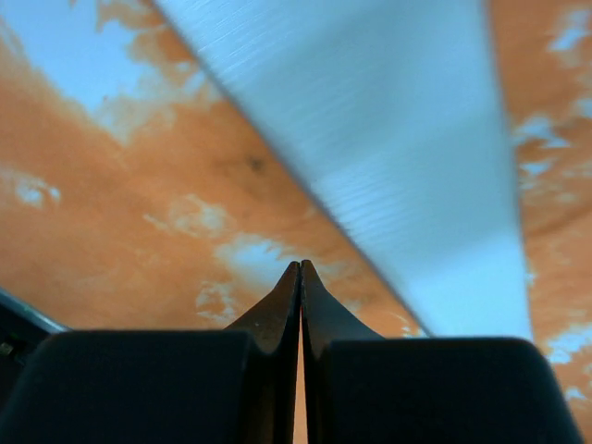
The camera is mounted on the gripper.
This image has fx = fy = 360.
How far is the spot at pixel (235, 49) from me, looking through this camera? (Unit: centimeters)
Around 12.8cm.
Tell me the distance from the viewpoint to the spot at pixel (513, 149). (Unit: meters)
Around 0.159m.
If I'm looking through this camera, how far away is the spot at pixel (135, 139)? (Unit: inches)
Around 5.7in.
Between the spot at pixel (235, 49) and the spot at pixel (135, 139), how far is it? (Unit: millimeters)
Around 54mm.
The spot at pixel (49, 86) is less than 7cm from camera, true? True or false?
False.
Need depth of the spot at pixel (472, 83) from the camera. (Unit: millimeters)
Around 141mm.
